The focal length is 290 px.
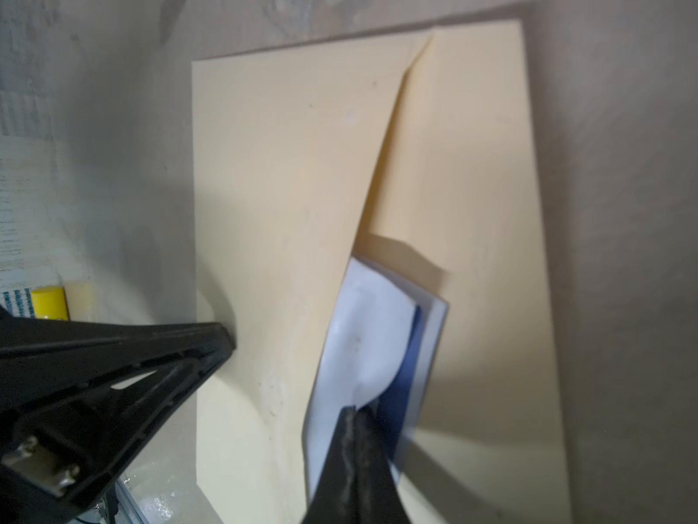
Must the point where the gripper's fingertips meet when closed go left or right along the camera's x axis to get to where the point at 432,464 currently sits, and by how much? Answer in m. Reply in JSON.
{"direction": "right", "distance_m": 0.023}

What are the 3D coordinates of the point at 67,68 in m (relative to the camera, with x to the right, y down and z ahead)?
(-0.203, -0.131, 0.216)

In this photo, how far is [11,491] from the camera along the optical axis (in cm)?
10.1

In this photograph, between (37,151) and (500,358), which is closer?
(500,358)

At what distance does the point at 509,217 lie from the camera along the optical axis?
0.063m

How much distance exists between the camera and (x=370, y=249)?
85mm

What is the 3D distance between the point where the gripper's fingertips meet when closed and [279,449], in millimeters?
52

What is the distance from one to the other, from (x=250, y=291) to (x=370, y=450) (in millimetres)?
75

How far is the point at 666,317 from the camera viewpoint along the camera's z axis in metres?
0.051

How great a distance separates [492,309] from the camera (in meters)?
0.068

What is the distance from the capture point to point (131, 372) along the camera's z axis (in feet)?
0.369

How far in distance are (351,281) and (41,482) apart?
129 mm

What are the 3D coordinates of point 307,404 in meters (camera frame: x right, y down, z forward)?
(-0.015, 0.050, 0.111)

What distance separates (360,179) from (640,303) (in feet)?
0.213

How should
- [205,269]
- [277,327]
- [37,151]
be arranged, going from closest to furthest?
[277,327]
[205,269]
[37,151]

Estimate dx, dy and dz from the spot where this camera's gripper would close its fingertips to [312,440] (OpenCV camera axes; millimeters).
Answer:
(-15, 14, 17)

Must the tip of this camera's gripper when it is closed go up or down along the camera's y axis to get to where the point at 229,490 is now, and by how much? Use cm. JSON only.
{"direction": "down", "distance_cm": 6.8}

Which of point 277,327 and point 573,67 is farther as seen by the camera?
point 277,327

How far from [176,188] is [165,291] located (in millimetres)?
61

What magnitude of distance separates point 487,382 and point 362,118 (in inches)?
2.79

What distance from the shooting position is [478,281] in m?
0.069

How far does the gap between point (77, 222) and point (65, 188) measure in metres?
0.035

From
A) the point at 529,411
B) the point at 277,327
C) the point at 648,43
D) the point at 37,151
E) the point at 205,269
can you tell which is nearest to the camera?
the point at 648,43

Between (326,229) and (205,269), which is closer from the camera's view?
(326,229)

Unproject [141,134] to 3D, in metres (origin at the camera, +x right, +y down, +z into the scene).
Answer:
(-0.112, -0.065, 0.162)

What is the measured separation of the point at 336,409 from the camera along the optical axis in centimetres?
10.1

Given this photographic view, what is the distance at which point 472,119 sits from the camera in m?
0.064
